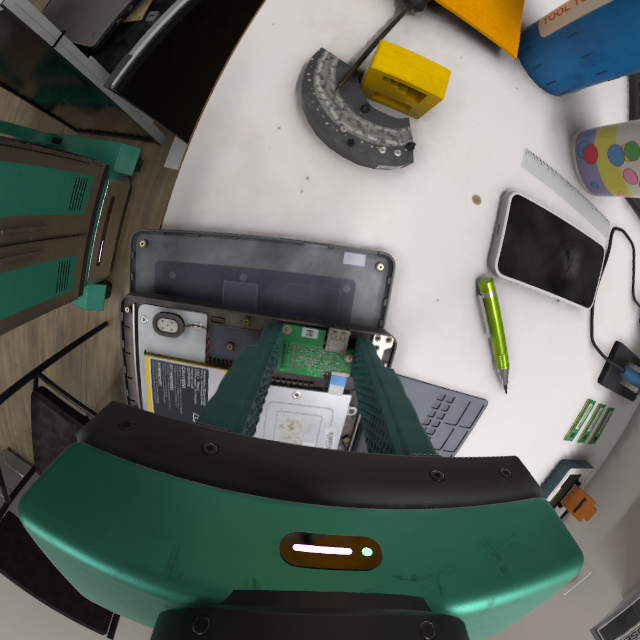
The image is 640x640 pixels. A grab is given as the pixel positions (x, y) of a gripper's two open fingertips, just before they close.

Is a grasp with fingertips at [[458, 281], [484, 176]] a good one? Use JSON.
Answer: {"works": false, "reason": "misses"}

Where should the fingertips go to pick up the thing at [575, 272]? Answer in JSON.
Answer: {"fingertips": [[542, 302], [562, 212]]}

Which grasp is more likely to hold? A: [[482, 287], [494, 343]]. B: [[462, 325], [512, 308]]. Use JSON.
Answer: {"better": "B", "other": "too_narrow"}

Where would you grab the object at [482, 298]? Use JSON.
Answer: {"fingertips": [[477, 349], [509, 331]]}

